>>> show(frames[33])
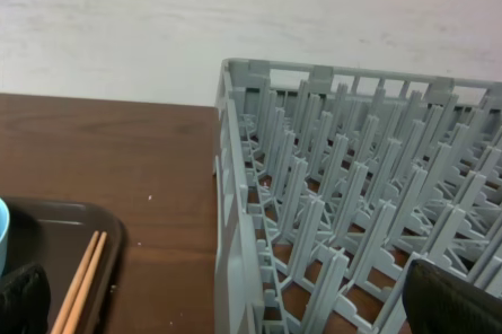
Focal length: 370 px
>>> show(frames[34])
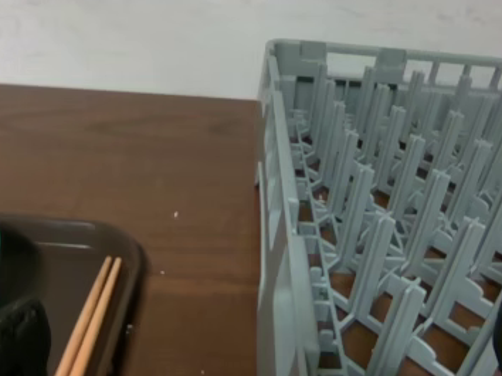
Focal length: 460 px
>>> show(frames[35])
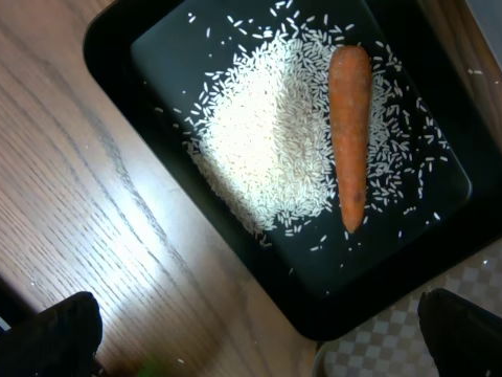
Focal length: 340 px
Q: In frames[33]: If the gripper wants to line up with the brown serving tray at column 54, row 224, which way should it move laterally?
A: Left.
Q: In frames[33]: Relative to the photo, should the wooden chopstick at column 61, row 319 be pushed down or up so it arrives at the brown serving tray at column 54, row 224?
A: Up.
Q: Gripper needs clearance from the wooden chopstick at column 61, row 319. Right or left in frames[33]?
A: Right.
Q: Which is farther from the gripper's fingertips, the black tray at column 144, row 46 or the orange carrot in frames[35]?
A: The black tray.
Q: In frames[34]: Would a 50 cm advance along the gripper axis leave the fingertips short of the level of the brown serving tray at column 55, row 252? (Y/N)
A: N.
